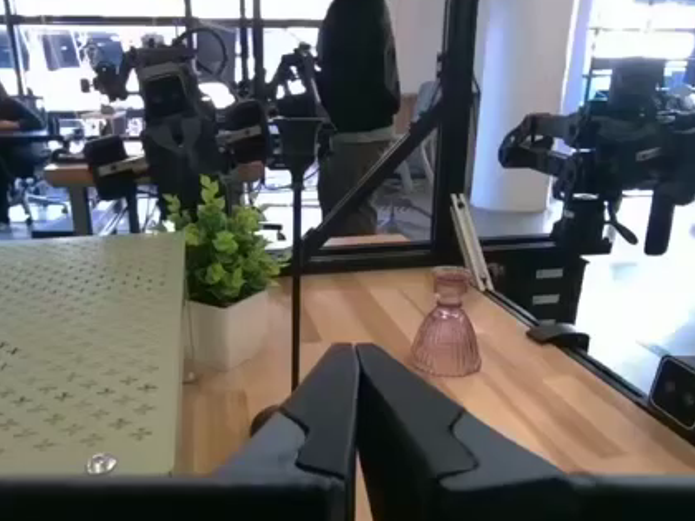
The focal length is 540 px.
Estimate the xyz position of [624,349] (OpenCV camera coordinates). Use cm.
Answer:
(124.4, 40.5, 248.3)

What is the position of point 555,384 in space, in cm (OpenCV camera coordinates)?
(19.0, 11.5, 50.2)

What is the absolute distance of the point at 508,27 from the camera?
12.822ft

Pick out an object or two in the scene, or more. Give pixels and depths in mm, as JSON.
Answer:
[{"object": "pink holder", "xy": [445, 326], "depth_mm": 521}]

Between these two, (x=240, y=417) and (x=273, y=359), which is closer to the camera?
(x=240, y=417)

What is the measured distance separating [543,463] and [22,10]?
4.116 meters

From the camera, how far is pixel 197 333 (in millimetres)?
497

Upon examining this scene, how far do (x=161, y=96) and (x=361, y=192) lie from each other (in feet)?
1.029

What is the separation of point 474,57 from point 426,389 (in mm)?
751

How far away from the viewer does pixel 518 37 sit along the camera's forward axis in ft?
12.886

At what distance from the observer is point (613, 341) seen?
2.570m

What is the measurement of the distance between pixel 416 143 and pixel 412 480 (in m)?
0.728

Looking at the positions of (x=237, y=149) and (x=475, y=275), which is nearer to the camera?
(x=237, y=149)

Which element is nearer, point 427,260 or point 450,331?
point 450,331

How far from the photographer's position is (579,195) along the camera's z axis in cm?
87.8

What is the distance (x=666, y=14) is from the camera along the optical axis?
12.704 feet

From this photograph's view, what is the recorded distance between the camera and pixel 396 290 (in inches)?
28.79

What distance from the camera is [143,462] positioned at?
0.563ft
